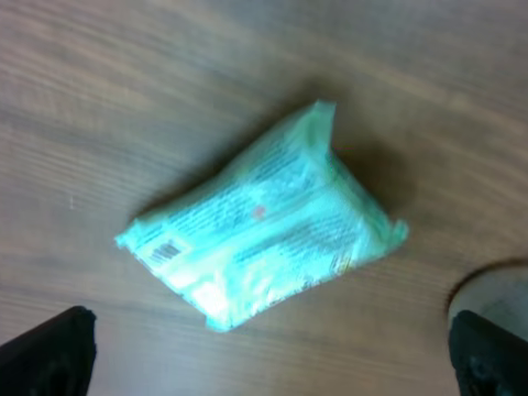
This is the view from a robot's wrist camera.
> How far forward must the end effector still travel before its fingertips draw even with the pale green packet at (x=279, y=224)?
60 millimeters
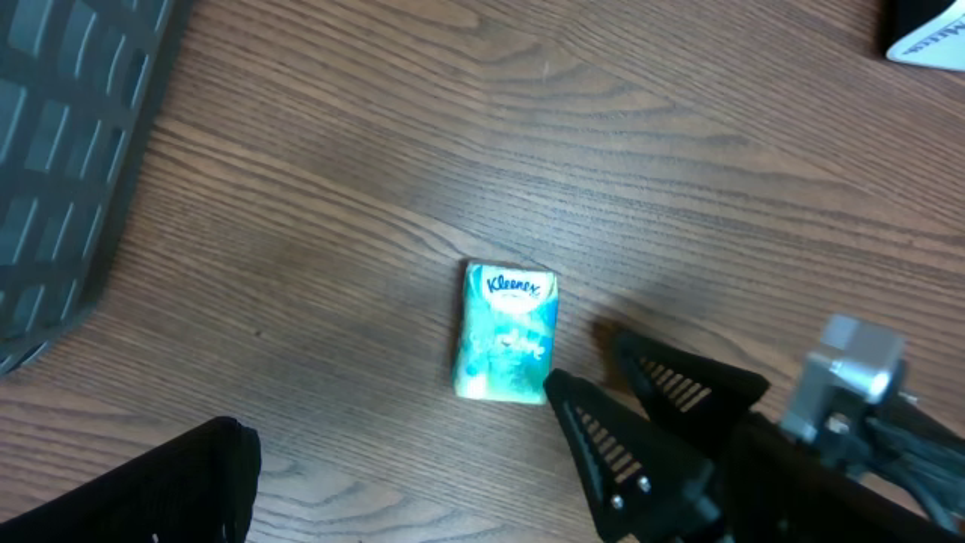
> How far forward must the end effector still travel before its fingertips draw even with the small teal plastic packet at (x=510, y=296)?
165 millimeters
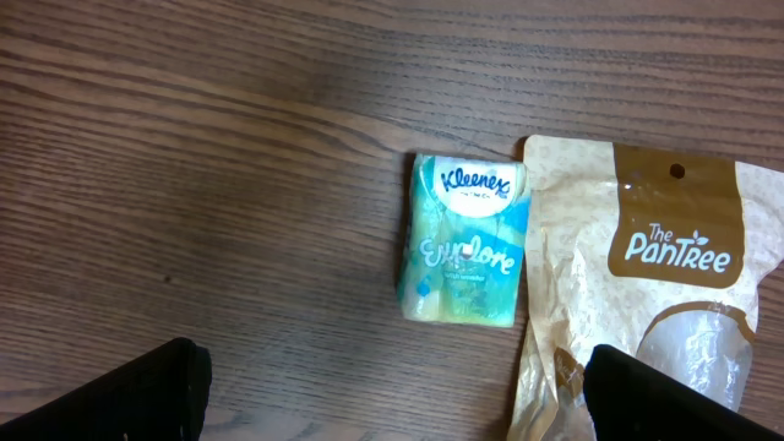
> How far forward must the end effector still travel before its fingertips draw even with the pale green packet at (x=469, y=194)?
87 millimeters
